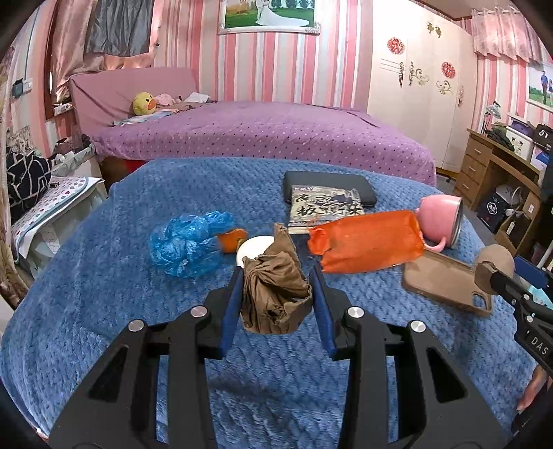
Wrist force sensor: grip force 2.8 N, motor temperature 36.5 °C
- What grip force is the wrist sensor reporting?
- The grip force is 2.8 N.
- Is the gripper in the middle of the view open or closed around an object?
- It is closed around an object.
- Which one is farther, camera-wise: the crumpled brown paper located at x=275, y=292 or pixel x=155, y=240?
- Pixel x=155, y=240.
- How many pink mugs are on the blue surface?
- There is one pink mug.
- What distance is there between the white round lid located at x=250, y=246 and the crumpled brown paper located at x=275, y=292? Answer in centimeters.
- They're about 13.0 cm apart.
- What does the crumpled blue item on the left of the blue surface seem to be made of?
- It seems to be made of thin plastic.
